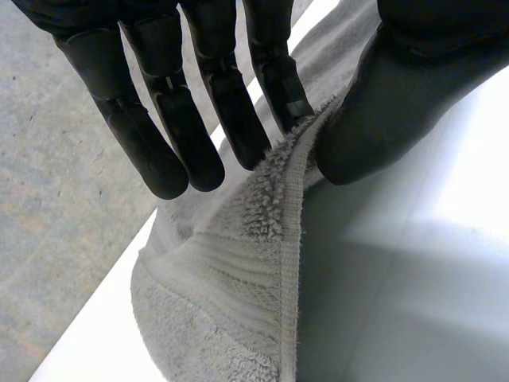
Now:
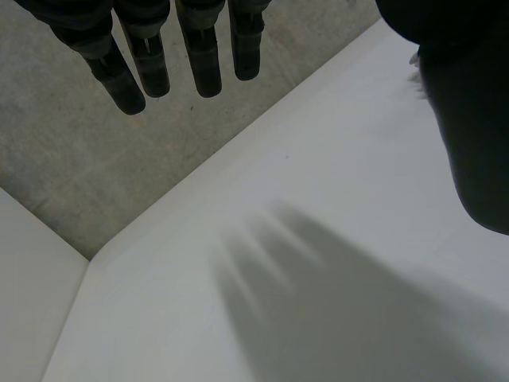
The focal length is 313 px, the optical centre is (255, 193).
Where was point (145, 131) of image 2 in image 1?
[51, 232]
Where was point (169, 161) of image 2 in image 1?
[88, 256]
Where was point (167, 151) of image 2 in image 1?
[83, 246]
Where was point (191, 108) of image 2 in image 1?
[99, 193]
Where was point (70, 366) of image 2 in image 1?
out of view
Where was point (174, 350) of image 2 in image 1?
out of view
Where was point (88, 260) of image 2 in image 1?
out of view
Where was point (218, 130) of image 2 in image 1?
[135, 207]
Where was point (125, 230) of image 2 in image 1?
[51, 354]
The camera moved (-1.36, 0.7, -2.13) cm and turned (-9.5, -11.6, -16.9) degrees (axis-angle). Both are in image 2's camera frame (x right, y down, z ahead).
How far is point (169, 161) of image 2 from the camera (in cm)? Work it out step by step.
Same point in image 1: (88, 256)
Lens distortion: small
With the camera's turn undone = (88, 256) rotated by (9.5, 11.6, 16.9) degrees = (160, 163)
Shift in x = 160 - 169 = -9 px, too small to triangulate
Estimated depth ≈ 63.9 cm
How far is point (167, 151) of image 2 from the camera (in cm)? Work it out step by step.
Same point in image 1: (83, 246)
Lens distortion: small
With the camera's turn undone = (83, 246) rotated by (9.5, 11.6, 16.9) degrees = (158, 153)
Shift in x = 158 - 167 = -9 px, too small to triangulate
Estimated depth ≈ 63.3 cm
